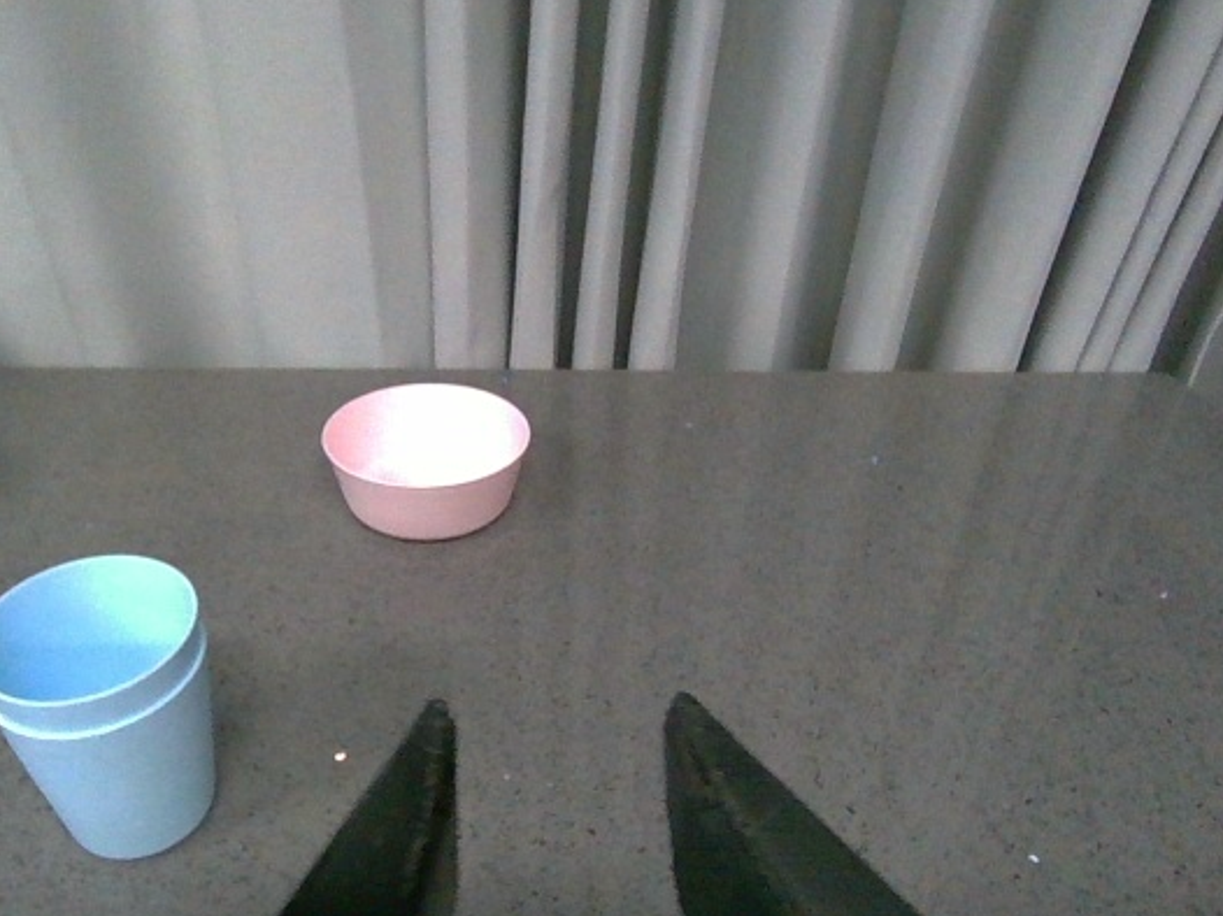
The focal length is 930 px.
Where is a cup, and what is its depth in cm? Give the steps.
Position in the image: (87, 659)
Endpoints: (65, 563), (138, 856)
Size in pixels = sqrt((138 - 65)^2 + (856 - 563)^2) = 302 px
Real size: about 11.1 cm
Depth = focal length * real size / size in pixels = 930 * 11.1 / 302 = 34.2 cm
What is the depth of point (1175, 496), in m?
0.558
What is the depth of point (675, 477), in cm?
57.3
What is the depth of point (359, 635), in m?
0.450
